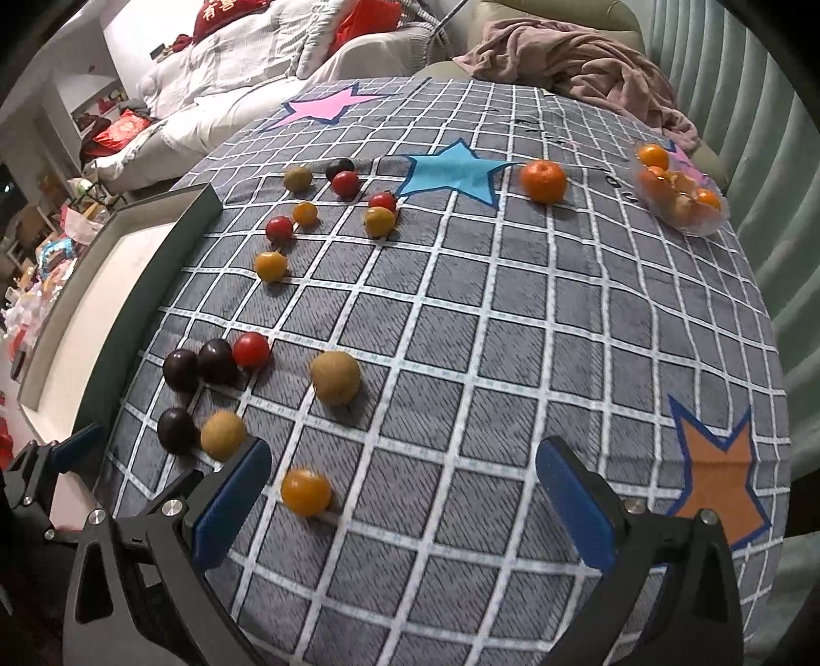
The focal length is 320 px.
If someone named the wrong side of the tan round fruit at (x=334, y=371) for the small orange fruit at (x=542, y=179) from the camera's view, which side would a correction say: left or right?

Right

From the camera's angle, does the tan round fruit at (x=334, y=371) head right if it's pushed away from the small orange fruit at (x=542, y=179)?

No

